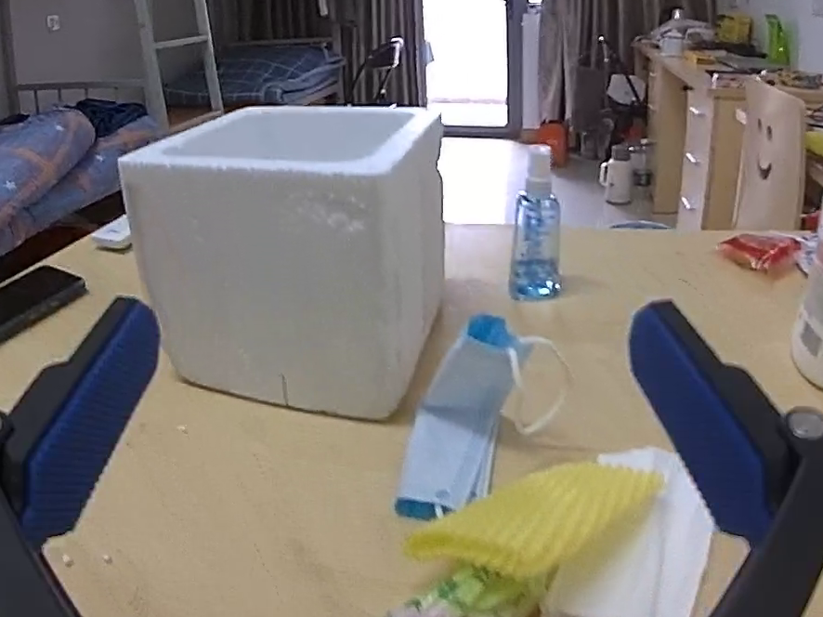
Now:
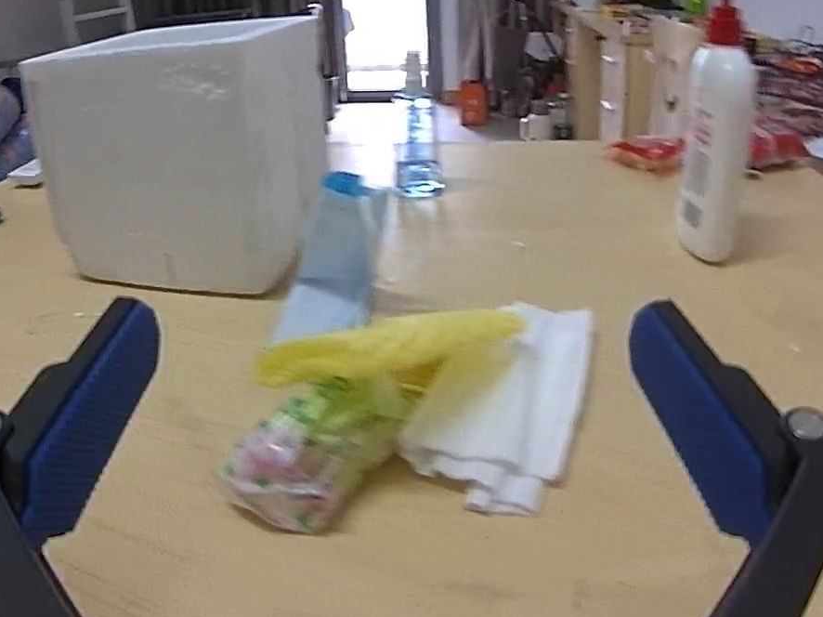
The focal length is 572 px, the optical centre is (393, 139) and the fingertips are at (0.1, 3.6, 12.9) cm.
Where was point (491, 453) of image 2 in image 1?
out of view
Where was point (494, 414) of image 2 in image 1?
[629, 575]
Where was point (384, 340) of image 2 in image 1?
[552, 540]
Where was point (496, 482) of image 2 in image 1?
out of view
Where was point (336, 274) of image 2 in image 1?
[464, 403]
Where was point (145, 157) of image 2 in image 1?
[265, 277]
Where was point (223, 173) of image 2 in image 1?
[354, 303]
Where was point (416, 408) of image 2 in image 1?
[557, 571]
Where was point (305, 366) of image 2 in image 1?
[463, 554]
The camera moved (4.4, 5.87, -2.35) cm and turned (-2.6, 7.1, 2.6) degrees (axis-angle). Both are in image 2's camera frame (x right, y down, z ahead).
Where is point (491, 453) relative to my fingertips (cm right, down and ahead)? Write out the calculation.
In image 1: out of view, so can't triangulate
Estimated depth ≈ 19.9 cm
Right of the camera ≈ 3.9 cm
Down from the camera ≈ 12.4 cm
Offset = (right, down, depth) - fingertips = (3.9, 12.4, 19.9) - (0.1, 3.6, 12.9) = (3.8, 8.8, 7.0) cm
Would the fingertips close on that exact spot? no
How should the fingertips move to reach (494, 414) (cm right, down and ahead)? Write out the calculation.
In image 1: (629, 575)
Lens distortion: too large to triangulate
Estimated depth ≈ 21.9 cm
Right of the camera ≈ 4.3 cm
Down from the camera ≈ 11.6 cm
Offset = (right, down, depth) - fingertips = (4.3, 11.6, 21.9) - (0.1, 3.6, 12.9) = (4.2, 8.0, 9.0) cm
Would the fingertips close on that exact spot? no
